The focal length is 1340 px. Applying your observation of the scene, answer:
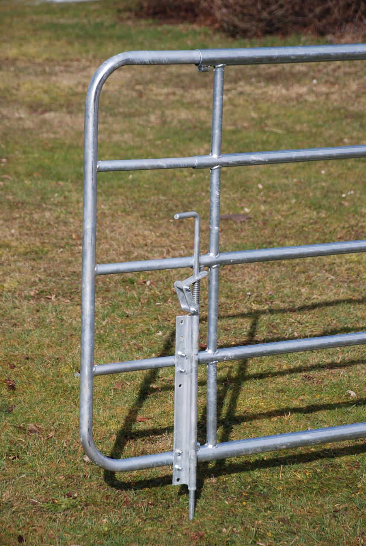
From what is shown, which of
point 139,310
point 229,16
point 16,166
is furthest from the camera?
point 229,16

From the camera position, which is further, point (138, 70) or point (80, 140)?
point (138, 70)

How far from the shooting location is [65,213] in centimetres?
1291

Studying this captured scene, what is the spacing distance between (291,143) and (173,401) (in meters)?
10.3

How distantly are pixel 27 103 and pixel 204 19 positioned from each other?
453 inches

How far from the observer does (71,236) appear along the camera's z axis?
11.8 metres

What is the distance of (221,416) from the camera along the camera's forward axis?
7.14 meters

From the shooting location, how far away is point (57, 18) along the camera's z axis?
3644 cm

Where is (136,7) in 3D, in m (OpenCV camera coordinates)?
(-1.32, -7.62, 38.44)

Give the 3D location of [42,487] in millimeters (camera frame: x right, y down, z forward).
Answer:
(-636, 968, 6047)

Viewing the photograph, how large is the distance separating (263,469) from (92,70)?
19.5 metres

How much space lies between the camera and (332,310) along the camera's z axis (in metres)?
9.41

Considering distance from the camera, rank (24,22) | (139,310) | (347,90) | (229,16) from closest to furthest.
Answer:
(139,310), (347,90), (229,16), (24,22)

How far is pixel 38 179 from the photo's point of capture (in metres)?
14.8

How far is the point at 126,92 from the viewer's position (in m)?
22.8

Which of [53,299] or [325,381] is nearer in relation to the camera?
[325,381]

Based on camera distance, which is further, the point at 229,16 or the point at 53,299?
the point at 229,16

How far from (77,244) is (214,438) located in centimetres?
615

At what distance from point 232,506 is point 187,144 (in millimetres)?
11712

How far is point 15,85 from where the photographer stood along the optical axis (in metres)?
23.1

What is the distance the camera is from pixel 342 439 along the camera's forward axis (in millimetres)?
5828

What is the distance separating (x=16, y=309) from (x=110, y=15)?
2865 centimetres

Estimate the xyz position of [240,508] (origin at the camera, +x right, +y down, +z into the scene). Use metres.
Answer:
(0.25, 1.02, 5.82)
